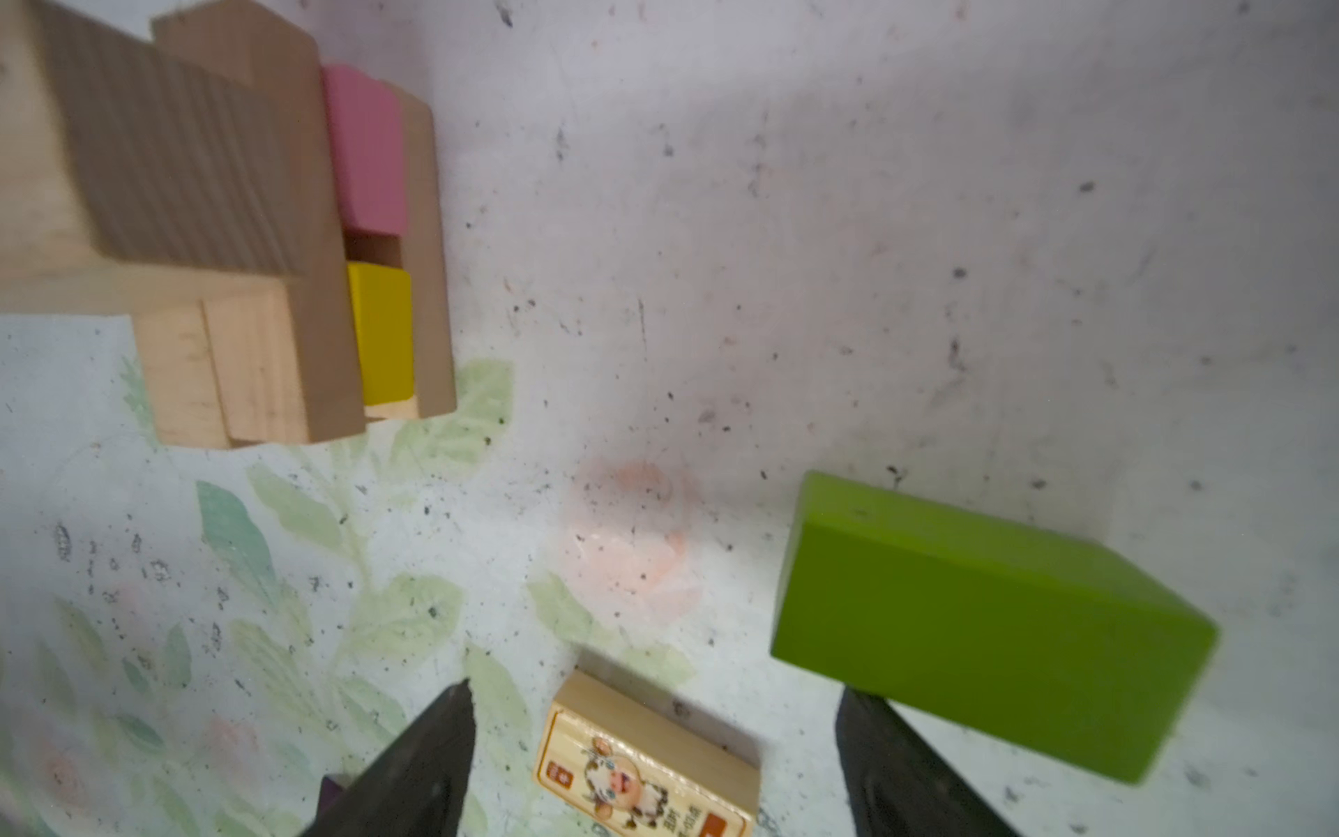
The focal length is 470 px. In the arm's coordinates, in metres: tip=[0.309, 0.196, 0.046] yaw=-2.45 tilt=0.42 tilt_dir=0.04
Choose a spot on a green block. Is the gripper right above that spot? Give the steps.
Green block: pixel (992, 623)
Where the gripper would land: (694, 614)
Error right in the image: about 0.057 m
Error up in the image: about 0.027 m
Image right, in the arm's axes = (cos(yaw), sin(yaw)) = (cos(-2.45), sin(-2.45)) = (-0.770, -0.638)
Image up, in the arm's axes = (-sin(yaw), cos(yaw)) = (0.638, -0.770)
Move = error right * image right + error up * image up = 0.057 * (-0.770, -0.638) + 0.027 * (0.638, -0.770) = (-0.027, -0.057) m
Goal = tip + move = (0.309, 0.196) + (-0.027, -0.057) = (0.282, 0.139) m
Distance to move = sqrt((-0.027)^2 + (-0.057)^2) = 0.063 m
Lined up (within 0.02 m)? 0.063 >= 0.02, so no
